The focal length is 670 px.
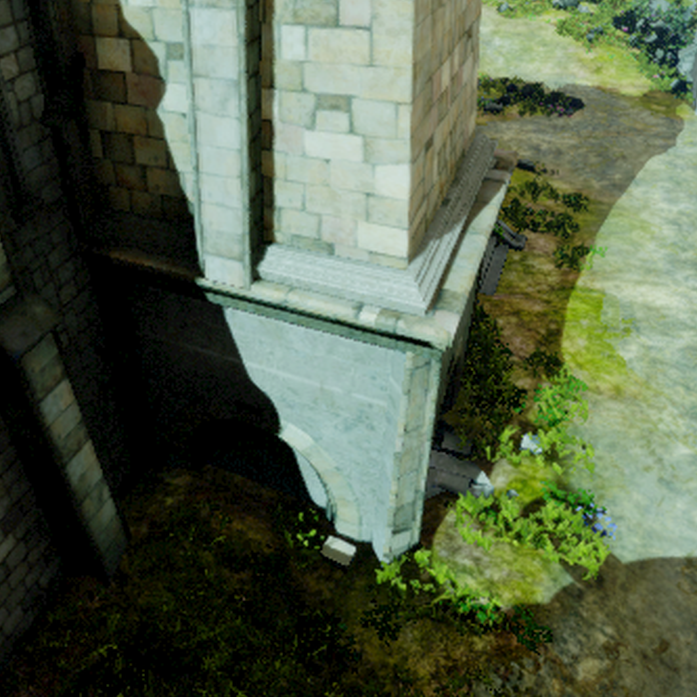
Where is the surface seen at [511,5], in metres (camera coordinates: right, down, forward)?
(8.63, -18.64, 35.45)

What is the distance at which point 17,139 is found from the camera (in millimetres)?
7511

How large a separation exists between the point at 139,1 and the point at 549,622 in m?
10.3

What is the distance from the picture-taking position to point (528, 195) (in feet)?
70.3

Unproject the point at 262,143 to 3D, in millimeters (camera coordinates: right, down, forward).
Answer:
(-1061, -2516, 7790)

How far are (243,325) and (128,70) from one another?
3.78m

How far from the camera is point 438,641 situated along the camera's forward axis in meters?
10.5

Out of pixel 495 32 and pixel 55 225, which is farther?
pixel 495 32

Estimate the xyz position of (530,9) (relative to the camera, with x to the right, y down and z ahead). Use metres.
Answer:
(9.28, -17.76, 34.33)

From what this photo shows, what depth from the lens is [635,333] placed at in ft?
52.2

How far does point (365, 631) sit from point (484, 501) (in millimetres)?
3123

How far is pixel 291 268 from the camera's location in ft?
27.5

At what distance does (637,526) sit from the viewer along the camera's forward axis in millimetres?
12545

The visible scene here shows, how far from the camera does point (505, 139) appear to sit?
24.9 metres

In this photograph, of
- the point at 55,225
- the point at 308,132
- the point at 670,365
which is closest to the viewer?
the point at 308,132

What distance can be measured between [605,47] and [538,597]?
28.8 m

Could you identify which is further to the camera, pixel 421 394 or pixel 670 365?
pixel 670 365

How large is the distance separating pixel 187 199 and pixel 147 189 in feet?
2.09

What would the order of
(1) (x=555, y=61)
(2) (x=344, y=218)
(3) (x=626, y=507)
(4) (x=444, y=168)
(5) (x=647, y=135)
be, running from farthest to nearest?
1. (1) (x=555, y=61)
2. (5) (x=647, y=135)
3. (3) (x=626, y=507)
4. (4) (x=444, y=168)
5. (2) (x=344, y=218)

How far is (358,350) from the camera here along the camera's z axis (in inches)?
353

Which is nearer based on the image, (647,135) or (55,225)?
(55,225)

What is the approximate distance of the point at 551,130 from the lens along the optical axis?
25442 millimetres

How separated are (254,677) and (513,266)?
12.4m
